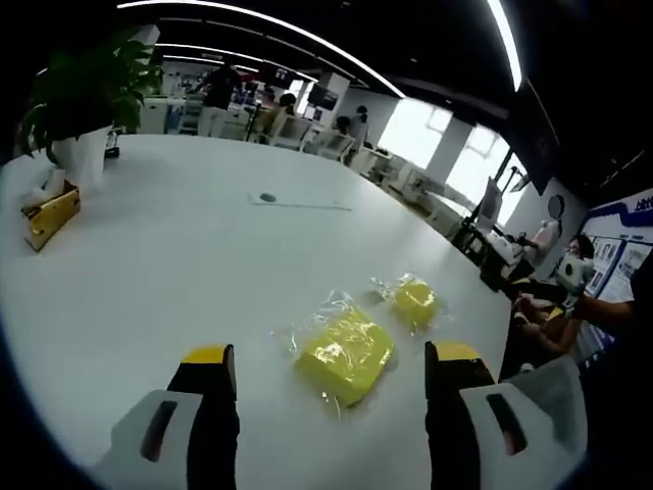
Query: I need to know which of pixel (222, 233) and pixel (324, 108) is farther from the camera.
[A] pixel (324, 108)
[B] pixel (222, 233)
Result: [A] pixel (324, 108)
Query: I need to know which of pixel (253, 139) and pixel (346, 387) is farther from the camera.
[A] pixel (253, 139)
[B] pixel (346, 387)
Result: [A] pixel (253, 139)
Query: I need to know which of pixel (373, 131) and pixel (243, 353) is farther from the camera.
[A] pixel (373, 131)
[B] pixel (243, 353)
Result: [A] pixel (373, 131)
